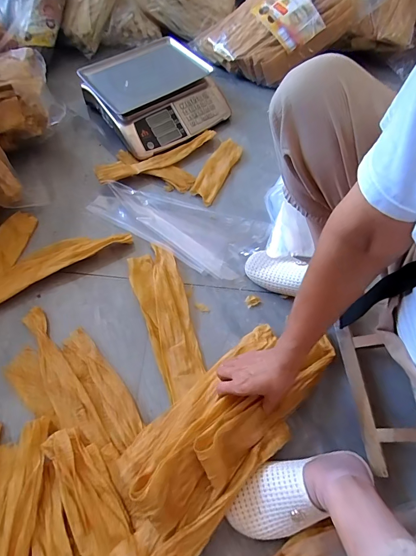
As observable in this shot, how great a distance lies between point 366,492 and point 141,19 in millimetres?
1387

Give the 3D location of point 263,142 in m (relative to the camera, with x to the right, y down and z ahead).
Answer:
(0.156, -0.384, 0.912)

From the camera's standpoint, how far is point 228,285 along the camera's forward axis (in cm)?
72.9

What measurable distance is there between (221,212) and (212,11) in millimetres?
807

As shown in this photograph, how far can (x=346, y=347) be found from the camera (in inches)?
25.78

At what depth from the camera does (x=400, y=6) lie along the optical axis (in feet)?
3.200

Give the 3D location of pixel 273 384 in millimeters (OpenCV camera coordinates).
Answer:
(96, 156, 516)

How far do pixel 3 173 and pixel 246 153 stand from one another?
609 millimetres

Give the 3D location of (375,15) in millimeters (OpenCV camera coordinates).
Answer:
(524, -823, 990)

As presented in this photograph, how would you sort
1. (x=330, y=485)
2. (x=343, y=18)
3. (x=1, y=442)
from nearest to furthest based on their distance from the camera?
(x=330, y=485) < (x=1, y=442) < (x=343, y=18)

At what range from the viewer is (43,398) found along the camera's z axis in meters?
0.594

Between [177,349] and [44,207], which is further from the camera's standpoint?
[44,207]

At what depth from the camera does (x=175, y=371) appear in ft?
2.062

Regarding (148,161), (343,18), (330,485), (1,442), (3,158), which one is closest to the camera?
(330,485)

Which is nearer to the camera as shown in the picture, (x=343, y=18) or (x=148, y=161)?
(x=148, y=161)

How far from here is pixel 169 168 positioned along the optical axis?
849 mm

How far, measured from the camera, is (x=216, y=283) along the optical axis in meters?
0.727

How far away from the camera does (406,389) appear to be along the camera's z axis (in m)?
0.663

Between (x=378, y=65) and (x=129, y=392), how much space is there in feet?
4.030

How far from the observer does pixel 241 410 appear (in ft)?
1.836

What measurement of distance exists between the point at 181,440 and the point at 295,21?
1.126m

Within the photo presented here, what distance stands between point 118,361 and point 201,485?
247mm

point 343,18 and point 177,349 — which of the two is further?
point 343,18
